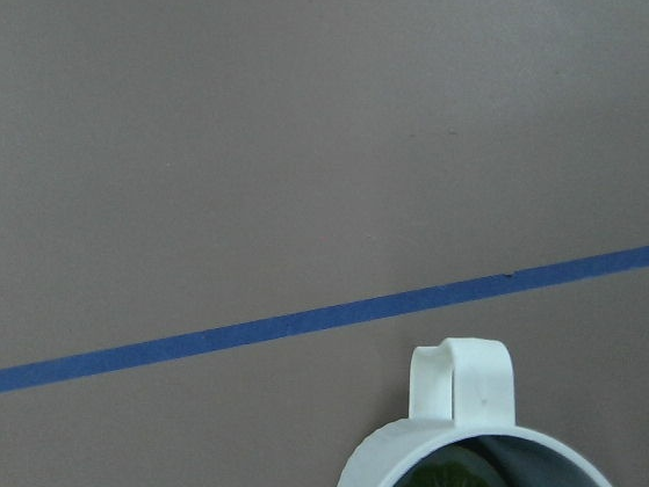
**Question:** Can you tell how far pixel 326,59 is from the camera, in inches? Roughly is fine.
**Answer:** 11

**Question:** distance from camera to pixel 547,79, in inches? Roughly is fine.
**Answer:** 11

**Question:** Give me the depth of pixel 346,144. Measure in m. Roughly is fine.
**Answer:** 0.27

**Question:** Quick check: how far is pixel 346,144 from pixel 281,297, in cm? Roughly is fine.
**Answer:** 8

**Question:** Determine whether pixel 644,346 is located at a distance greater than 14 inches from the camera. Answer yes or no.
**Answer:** no

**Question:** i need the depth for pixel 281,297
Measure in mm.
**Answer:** 251

